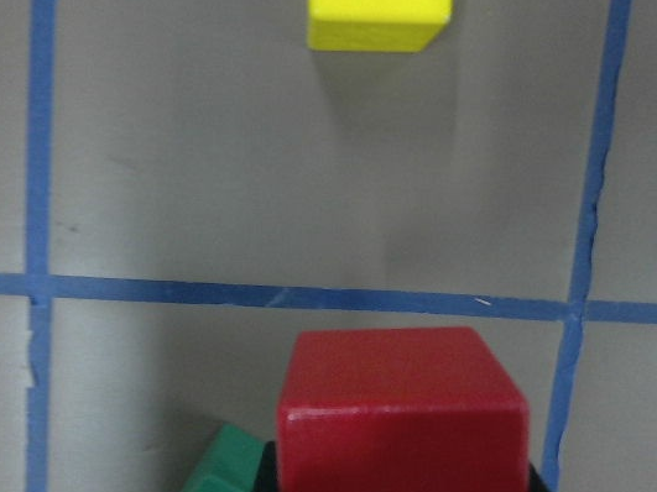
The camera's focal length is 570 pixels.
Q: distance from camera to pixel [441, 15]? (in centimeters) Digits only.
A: 19.3
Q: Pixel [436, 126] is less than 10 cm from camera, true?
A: No.
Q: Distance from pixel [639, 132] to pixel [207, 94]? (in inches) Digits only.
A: 7.0
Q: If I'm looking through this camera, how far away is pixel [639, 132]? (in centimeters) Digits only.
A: 23.7
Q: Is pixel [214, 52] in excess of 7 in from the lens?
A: Yes.
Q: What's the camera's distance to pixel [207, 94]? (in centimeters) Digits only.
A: 22.7
